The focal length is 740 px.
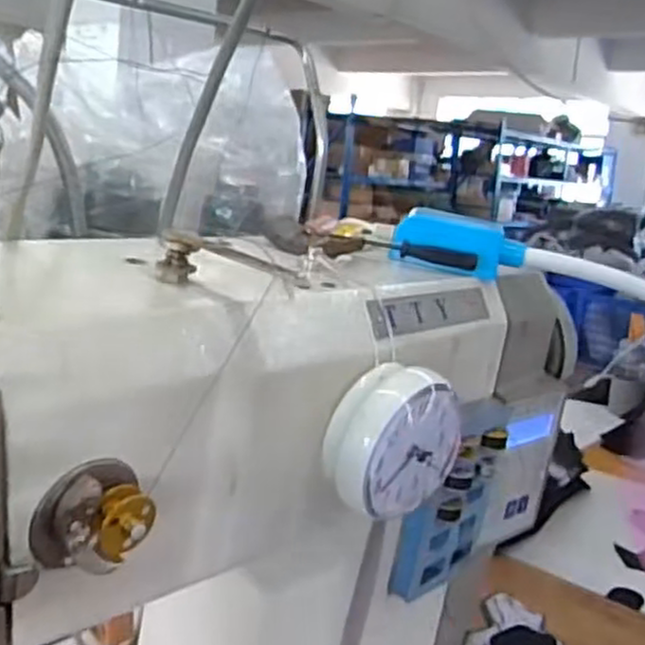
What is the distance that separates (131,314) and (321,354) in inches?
4.28

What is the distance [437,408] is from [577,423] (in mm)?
2002

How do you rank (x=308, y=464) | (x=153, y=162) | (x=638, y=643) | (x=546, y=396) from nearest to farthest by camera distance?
1. (x=308, y=464)
2. (x=153, y=162)
3. (x=546, y=396)
4. (x=638, y=643)

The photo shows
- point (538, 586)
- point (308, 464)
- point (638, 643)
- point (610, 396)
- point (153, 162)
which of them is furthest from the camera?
point (610, 396)

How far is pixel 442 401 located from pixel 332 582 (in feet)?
0.406

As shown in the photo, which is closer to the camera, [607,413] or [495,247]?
[495,247]

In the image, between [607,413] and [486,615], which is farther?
[607,413]

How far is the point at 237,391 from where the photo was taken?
12.22 inches

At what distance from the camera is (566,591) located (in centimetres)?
89.4

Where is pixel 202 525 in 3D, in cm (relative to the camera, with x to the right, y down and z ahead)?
(-4.8, 8.3, 32.7)

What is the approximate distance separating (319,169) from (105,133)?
0.539ft

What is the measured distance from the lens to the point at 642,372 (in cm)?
198.0

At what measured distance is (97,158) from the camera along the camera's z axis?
1.385 ft

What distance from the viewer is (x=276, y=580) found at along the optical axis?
412mm

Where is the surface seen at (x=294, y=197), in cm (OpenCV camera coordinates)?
(-2.0, -9.2, 53.9)

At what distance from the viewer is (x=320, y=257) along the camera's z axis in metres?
0.394

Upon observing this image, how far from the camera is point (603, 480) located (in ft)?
4.334

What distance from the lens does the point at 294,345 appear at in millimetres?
362

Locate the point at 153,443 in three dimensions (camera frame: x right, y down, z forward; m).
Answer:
(-0.061, 0.044, 0.289)

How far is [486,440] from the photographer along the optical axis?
1.488 ft

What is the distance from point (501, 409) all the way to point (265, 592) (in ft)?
0.593

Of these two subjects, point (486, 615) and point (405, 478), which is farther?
point (486, 615)

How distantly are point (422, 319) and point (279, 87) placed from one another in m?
0.221
